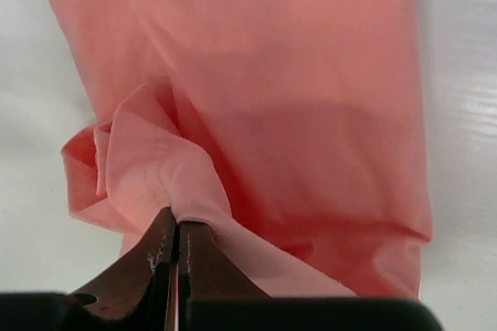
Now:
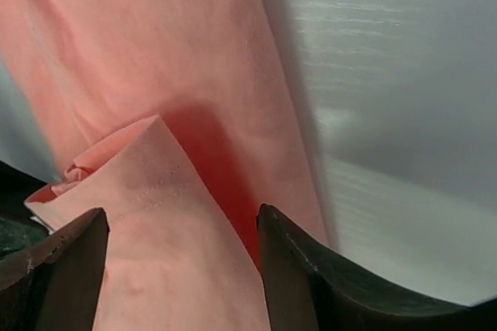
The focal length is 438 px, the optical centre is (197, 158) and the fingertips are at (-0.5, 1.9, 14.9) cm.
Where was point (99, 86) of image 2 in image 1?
out of view
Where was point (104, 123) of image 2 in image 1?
[188, 31]
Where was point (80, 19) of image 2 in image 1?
out of view
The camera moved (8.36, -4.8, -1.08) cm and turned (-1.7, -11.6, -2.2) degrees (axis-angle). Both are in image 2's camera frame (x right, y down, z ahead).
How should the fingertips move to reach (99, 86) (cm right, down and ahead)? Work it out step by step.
Match in image 1: out of view, so can't triangulate
Estimated depth: about 19.8 cm
Right of the camera = (x - centre x) * depth / focal length = (99 - 197) * 19.8 / 438 = -4.4 cm
Down from the camera = (y - centre y) * depth / focal length = (86 - 158) * 19.8 / 438 = -3.3 cm
From the fingertips = (right, down, depth) - fingertips = (-4.4, -3.3, 19.8) - (-0.5, 1.9, 14.9) = (-3.9, -5.2, 4.9) cm
Between the fingers? no
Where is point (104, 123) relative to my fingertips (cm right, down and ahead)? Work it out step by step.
Match in image 1: (188, 31)
Lens distortion: small
With the camera's turn undone = (188, 31) rotated by (1.7, 11.6, 2.2) degrees = (283, 16)
Shift in x = 283 - 104 = 179 px
Pixels from centre = 283 - 197 = 86 px
Depth = (focal length * move right - pixels from centre * move ahead) / shift = (438 * 8.36 - 86 * (-1.08)) / 179 = (3661.68 - (-92.88)) / 179 = 3754.56 / 179 = 21.0 cm
Right of the camera = (x - centre x) * depth / focal length = (104 - 197) * 21.0 / 438 = -4.5 cm
Down from the camera = (y - centre y) * depth / focal length = (123 - 158) * 21.0 / 438 = -1.7 cm
From the fingertips = (right, down, depth) - fingertips = (-4.5, -1.7, 21.0) - (-0.5, 1.9, 14.9) = (-4.0, -3.6, 6.1) cm
Between the fingers? no
